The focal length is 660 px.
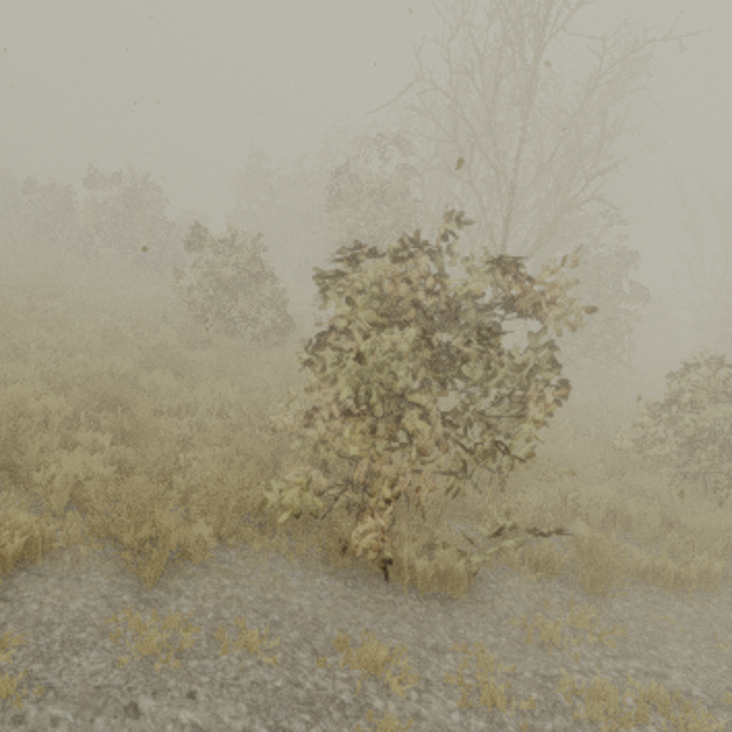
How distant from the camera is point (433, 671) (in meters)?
5.00

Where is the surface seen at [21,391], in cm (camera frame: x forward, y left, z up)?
(788, 432, -33)

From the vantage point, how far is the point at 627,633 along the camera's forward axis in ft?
20.4

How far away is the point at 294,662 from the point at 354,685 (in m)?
0.45

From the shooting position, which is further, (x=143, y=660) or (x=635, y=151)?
(x=635, y=151)

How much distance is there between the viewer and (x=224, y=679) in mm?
4369

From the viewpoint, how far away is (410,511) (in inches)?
279

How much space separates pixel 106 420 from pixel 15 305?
6578mm

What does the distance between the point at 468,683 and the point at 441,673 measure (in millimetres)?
201

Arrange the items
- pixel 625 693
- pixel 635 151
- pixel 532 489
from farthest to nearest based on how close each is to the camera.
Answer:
pixel 635 151
pixel 532 489
pixel 625 693

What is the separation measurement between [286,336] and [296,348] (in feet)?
2.93

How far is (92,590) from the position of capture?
195 inches

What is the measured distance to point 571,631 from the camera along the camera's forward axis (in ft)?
19.7

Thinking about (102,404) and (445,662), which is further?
(102,404)

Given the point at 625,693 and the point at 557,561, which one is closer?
the point at 625,693

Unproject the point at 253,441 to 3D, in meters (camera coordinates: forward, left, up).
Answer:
(8.02, 1.41, -0.93)

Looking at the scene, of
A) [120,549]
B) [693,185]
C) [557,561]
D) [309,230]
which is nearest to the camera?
[120,549]

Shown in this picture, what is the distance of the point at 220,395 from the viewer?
10.2m

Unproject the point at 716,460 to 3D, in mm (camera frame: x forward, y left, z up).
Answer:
(9933, -4922, -1348)

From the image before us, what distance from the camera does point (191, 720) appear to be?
3915 mm

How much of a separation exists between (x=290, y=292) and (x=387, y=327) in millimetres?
19105
